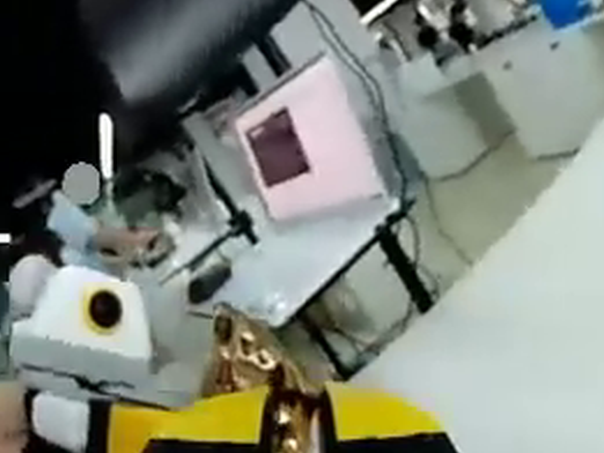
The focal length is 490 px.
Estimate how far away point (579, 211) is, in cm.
61.1
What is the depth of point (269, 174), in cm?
91.1
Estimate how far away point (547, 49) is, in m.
2.392
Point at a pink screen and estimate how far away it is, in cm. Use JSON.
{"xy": [297, 142], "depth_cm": 80.9}
